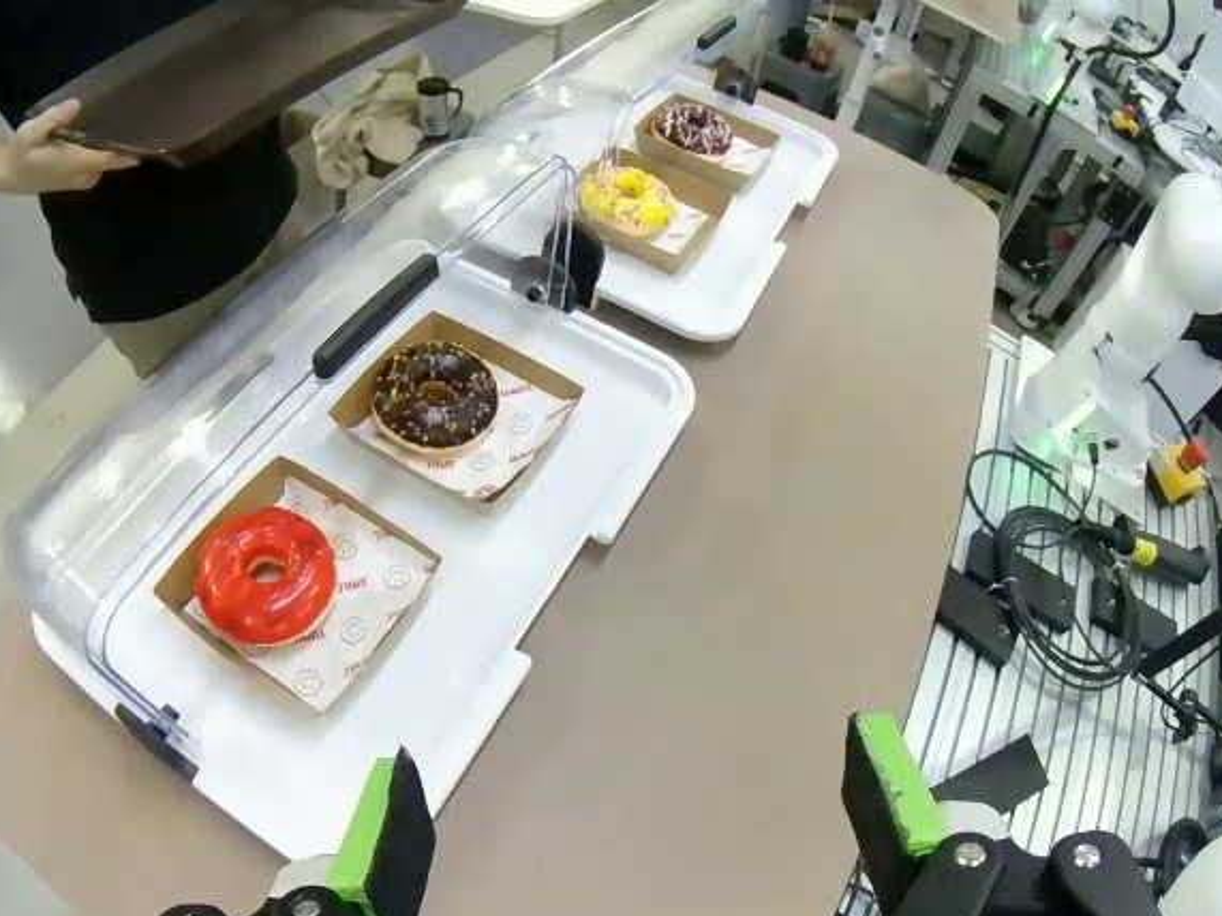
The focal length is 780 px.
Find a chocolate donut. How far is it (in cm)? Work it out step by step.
Position in the image: (433, 397)
Opposite edges: (373, 398), (497, 398)
Size in pixels = 497 - 373 = 124 px
Actual size ≈ 9.1 cm
Depth = focal length * actual size / size in pixels = 780 * 9.1 / 124 = 57.2 cm
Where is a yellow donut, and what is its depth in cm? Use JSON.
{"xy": [623, 197], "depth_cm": 71.2}
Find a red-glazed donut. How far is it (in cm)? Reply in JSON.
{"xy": [262, 611], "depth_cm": 44.4}
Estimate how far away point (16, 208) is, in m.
1.900
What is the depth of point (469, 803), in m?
0.442
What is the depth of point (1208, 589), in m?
0.790
